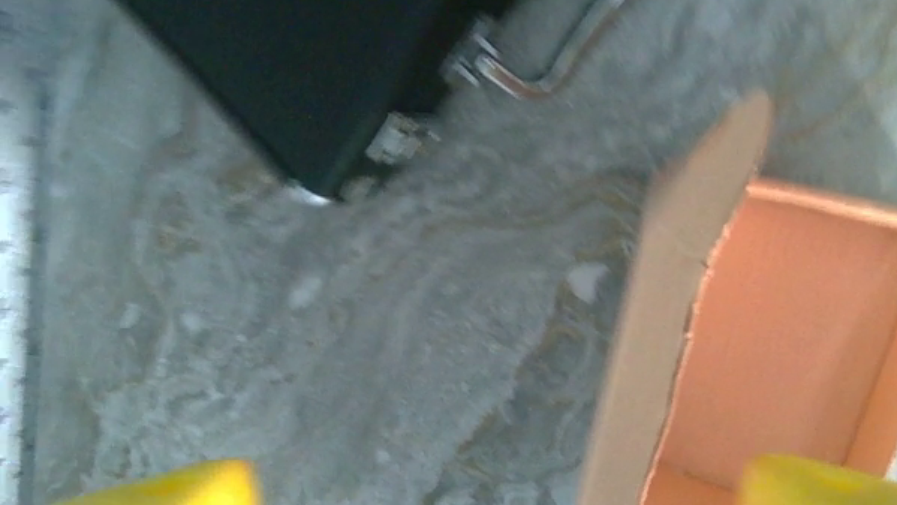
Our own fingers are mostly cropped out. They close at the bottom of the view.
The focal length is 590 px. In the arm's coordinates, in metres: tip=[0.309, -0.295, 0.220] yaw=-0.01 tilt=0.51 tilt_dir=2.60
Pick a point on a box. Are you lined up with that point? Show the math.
Box: at (786, 313)
Where the gripper would land: (682, 267)
Error right in the image ≈ 0.044 m
Error up in the image ≈ -0.018 m
Image right, in the arm's axes = (cos(yaw), sin(yaw)) = (cos(-0.01), sin(-0.01)) = (1.000, -0.010)
Image up, in the arm's axes = (-sin(yaw), cos(yaw)) = (0.010, 1.000)
Move = error right × image right + error up × image up = 0.044 × (1.000, -0.010) + (-0.018) × (0.010, 1.000) = (0.044, -0.018) m
Target = tip + move = (0.309, -0.295) + (0.044, -0.018) = (0.353, -0.313) m
Distance to move = √(0.044² + (-0.018)²) = 0.048 m
Lined up (within 0.02 m)? 0.048 ≥ 0.02, so no
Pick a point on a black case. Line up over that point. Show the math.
Black case: at (318, 20)
Where the gripper would land: (682, 267)
Error right in the image ≈ -0.143 m
Error up in the image ≈ 0.107 m
Image right, in the arm's axes = (cos(yaw), sin(yaw)) = (cos(-0.01), sin(-0.01)) = (1.000, -0.010)
Image up, in the arm's axes = (-sin(yaw), cos(yaw)) = (0.010, 1.000)
Move = error right × image right + error up × image up = -0.143 × (1.000, -0.010) + 0.107 × (0.010, 1.000) = (-0.142, 0.108) m
Target = tip + move = (0.309, -0.295) + (-0.142, 0.108) = (0.167, -0.187) m
Distance to move = √((-0.142)² + 0.108²) = 0.178 m
Already lined up (within 0.02 m)? 0.178 ≥ 0.02, so no
